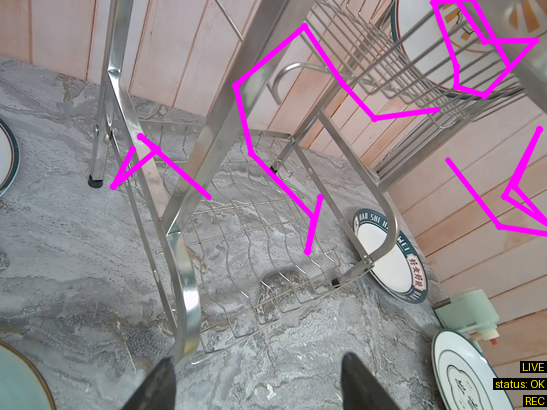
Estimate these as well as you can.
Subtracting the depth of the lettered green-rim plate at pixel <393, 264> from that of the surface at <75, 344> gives -35.9 cm.
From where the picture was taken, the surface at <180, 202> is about 16.4 cm away.
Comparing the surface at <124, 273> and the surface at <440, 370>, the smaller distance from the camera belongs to the surface at <124, 273>.
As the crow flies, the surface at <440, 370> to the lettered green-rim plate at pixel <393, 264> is 18.7 cm.
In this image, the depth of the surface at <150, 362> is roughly 26.7 cm.
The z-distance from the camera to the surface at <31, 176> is 30.1 cm.
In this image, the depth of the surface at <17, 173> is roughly 29.5 cm.
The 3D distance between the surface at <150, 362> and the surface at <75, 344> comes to 6.8 cm.
